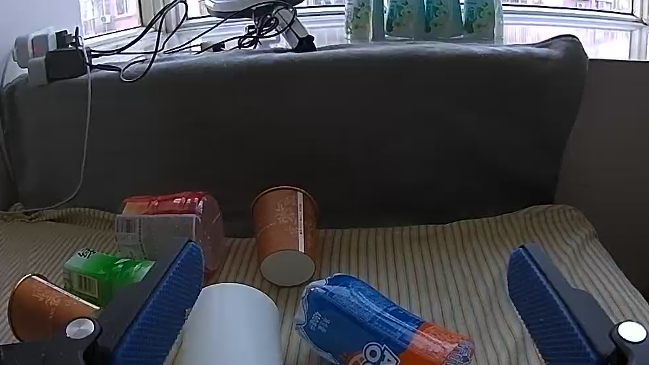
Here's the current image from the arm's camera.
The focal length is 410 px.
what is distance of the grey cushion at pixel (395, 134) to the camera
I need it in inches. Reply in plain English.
From the lens, the grey cushion at pixel (395, 134) is about 19 in away.
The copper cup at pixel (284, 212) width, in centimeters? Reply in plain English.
From the image, the width of the copper cup at pixel (284, 212) is estimated at 6 cm.
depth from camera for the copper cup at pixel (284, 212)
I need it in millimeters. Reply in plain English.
Seen from the camera, the copper cup at pixel (284, 212) lies at a depth of 394 mm.
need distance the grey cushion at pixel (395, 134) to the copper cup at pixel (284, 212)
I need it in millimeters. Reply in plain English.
In the real scene, the grey cushion at pixel (395, 134) and the copper cup at pixel (284, 212) are separated by 160 mm, point to point.
